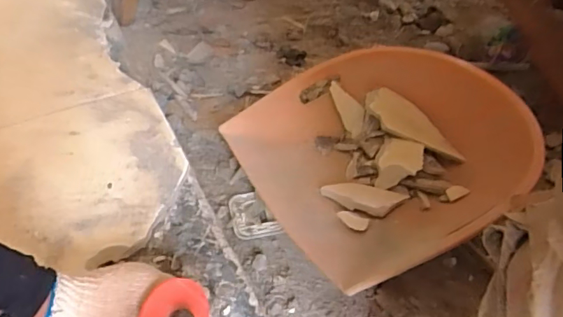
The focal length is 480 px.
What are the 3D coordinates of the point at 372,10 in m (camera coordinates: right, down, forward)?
(0.237, -0.385, 1.241)

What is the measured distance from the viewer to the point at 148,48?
41.53 inches

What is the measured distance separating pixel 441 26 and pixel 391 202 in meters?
0.63

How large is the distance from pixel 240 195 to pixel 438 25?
0.73m

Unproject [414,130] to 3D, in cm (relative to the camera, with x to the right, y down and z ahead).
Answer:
(22.3, -4.6, 80.2)

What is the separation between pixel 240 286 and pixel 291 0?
35.85 inches

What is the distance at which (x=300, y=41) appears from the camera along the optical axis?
1.13 meters

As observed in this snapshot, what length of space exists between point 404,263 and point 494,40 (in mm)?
640

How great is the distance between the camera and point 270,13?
120.4cm

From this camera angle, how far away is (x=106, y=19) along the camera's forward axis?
3.017 ft

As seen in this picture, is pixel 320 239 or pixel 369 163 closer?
pixel 320 239

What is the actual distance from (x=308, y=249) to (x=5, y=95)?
533mm

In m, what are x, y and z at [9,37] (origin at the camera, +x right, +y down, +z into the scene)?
(-0.506, -0.225, 0.888)

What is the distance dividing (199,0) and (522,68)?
0.79 metres

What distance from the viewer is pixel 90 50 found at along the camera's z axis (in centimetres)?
84.9

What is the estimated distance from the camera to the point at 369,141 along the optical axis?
2.710ft

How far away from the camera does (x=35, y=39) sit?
882mm

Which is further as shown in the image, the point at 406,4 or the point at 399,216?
the point at 406,4

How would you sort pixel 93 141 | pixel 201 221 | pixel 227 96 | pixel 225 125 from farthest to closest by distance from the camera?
pixel 227 96
pixel 225 125
pixel 93 141
pixel 201 221

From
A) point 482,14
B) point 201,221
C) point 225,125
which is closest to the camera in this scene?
point 201,221

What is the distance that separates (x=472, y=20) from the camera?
121.2cm

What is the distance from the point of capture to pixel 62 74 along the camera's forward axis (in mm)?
801

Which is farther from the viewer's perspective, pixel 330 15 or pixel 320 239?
pixel 330 15
